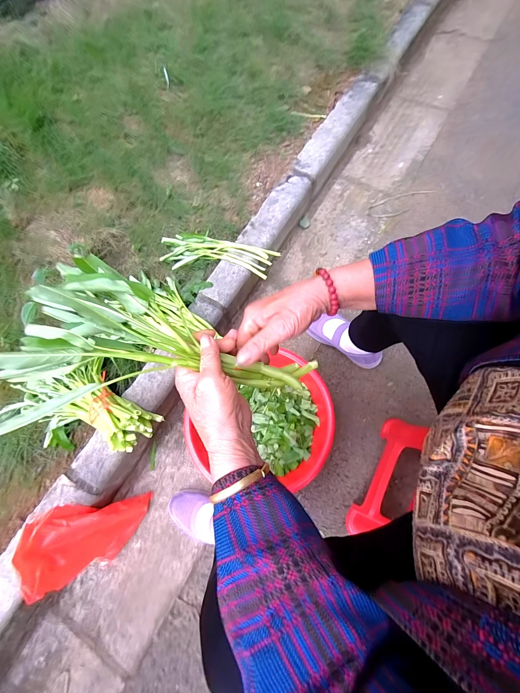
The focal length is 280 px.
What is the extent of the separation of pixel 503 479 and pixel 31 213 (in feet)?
4.20

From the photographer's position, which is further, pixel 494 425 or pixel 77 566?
pixel 77 566

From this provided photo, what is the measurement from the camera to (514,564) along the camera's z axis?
0.15 metres

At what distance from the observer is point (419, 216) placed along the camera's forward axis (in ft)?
3.08

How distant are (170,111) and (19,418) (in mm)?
1266

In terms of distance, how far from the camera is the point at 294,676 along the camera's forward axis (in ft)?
0.61

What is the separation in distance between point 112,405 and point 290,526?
49.0cm

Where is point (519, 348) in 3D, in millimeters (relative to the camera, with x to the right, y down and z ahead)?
(204, 2, 216)

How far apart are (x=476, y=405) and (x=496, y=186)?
118.4 centimetres

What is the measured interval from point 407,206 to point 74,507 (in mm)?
1289

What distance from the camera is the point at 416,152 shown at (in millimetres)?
1052

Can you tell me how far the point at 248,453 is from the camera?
266mm

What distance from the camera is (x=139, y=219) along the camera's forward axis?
91.4cm

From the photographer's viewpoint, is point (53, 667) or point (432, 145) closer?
point (53, 667)

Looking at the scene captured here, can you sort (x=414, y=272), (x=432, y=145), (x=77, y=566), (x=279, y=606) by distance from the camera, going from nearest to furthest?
(x=279, y=606) → (x=414, y=272) → (x=77, y=566) → (x=432, y=145)

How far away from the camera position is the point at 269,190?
2.956ft

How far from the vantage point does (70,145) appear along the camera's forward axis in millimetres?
1011

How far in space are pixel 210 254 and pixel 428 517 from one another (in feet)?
2.43

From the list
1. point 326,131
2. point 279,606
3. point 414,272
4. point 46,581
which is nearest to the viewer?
point 279,606

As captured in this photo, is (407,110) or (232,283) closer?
(232,283)

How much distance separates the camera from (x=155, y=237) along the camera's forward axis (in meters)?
0.87

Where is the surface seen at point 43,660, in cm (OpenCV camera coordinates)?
(-47.7, 69.0, 60.6)

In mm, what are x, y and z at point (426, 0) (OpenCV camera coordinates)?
(723, -1500, 1194)
